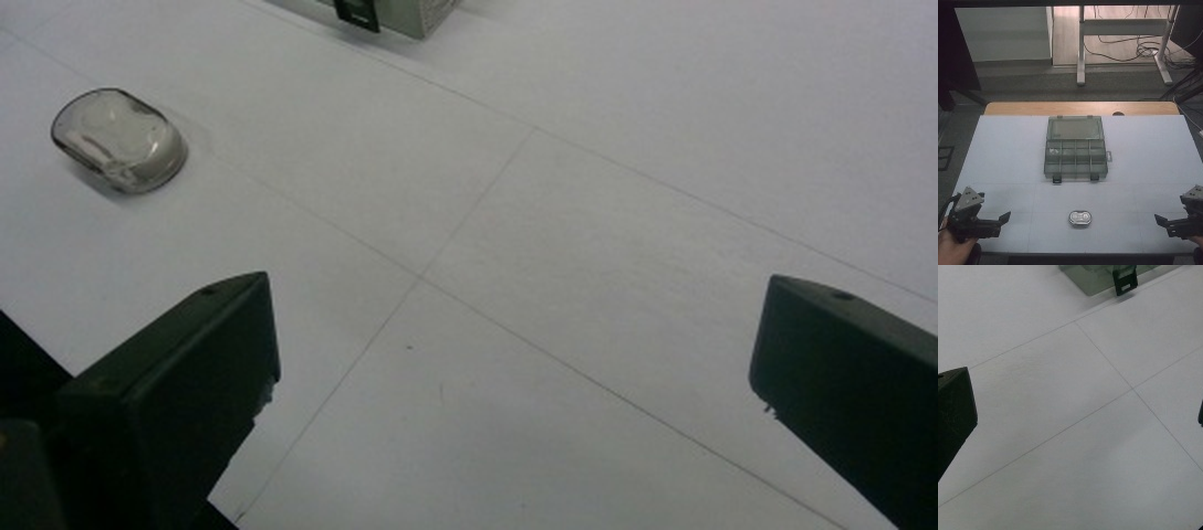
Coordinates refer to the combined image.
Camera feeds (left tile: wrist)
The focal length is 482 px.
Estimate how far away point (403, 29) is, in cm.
25.8
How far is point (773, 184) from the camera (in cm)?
20.7
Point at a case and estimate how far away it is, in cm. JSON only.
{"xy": [118, 137], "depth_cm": 22.3}
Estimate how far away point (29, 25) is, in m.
0.29
